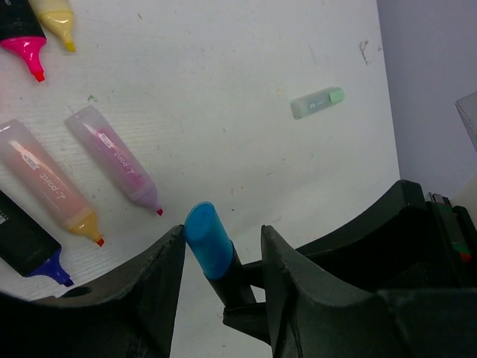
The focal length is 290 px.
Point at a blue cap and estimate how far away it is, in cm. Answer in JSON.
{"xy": [207, 239], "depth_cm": 14.2}
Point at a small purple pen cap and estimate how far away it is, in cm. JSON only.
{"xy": [52, 268], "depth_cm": 19.4}
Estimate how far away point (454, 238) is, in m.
0.118
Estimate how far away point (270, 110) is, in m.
0.361
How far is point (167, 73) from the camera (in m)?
0.269
